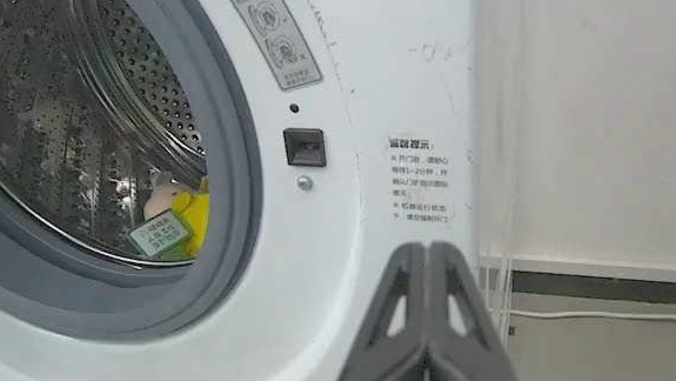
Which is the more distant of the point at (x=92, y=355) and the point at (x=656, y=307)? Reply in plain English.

Probably the point at (x=656, y=307).

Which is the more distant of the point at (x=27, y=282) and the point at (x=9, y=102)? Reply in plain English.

Probably the point at (x=9, y=102).

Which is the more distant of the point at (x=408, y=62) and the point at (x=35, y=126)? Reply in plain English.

Probably the point at (x=35, y=126).

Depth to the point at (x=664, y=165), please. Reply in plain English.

It's roughly 75 centimeters from the lens.

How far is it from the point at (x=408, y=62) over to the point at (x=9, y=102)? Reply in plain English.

That's roughly 45 centimeters.

